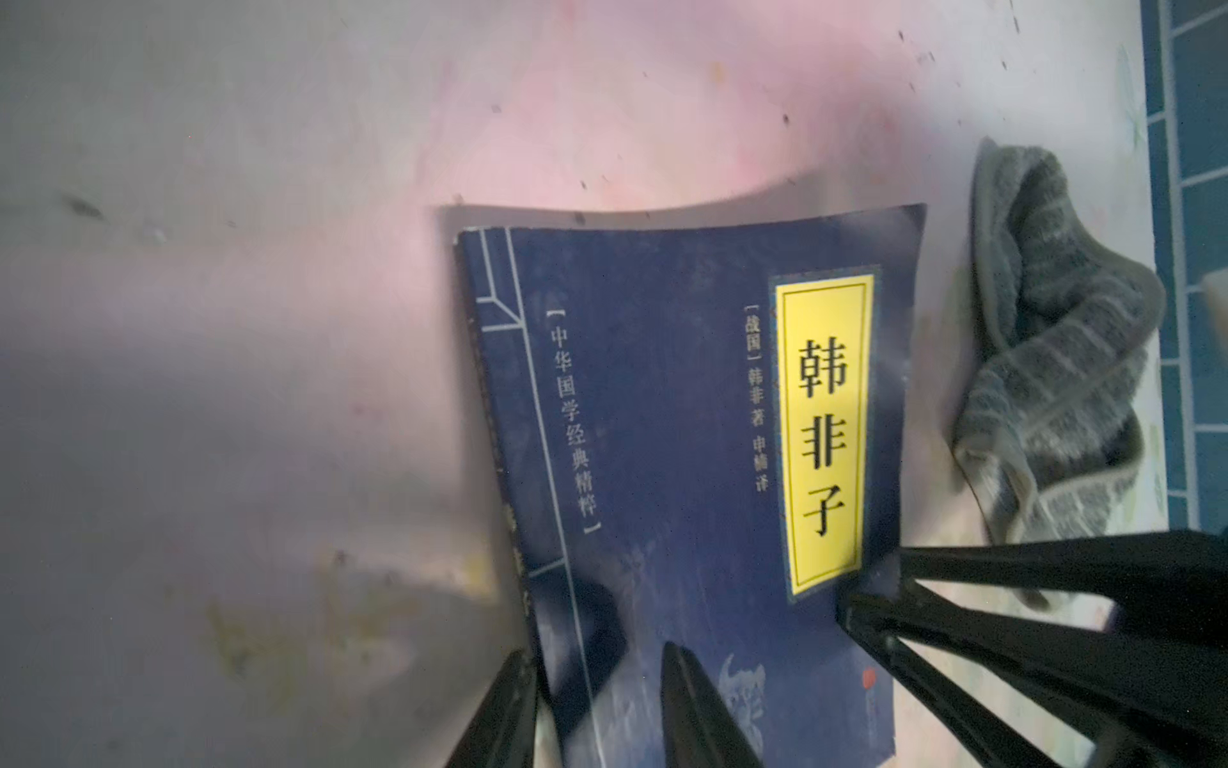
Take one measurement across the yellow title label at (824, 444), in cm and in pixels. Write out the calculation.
Physical size ≈ 9.4 cm
Edges: (824, 280), (824, 580)
Size in pixels = 580 − 280 = 300 px
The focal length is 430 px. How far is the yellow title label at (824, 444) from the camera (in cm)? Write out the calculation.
Depth = focal length × physical size ÷ size in pixels = 430 × 9.4 ÷ 300 = 13.5 cm
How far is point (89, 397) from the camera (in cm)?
6.9
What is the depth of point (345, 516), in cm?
8.6
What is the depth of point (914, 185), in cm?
18.8
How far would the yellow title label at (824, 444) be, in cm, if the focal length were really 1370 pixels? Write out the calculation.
Depth = focal length × physical size ÷ size in pixels = 1370 × 9.4 ÷ 300 = 42.9 cm
